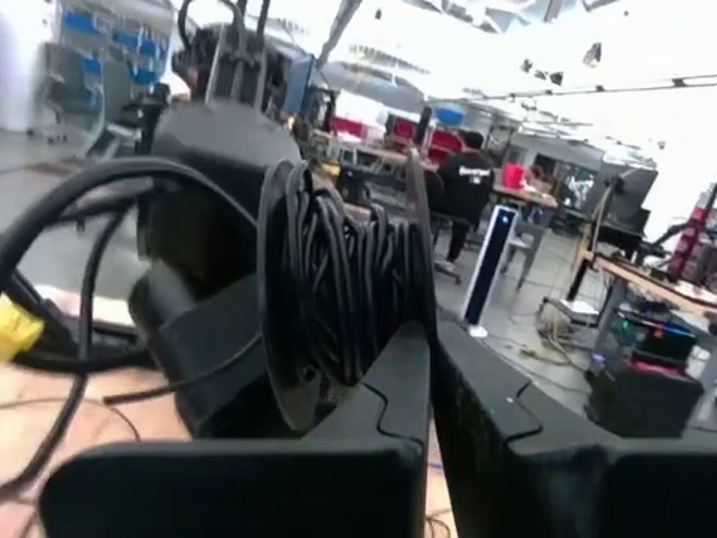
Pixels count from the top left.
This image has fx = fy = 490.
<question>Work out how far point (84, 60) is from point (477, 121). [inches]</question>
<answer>146.2</answer>
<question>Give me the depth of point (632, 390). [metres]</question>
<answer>2.405</answer>
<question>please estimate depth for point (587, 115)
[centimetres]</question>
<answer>469.8</answer>
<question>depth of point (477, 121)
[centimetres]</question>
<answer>501.5</answer>
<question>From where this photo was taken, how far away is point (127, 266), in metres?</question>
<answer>2.858</answer>
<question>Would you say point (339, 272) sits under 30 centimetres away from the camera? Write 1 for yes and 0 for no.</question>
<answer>1</answer>
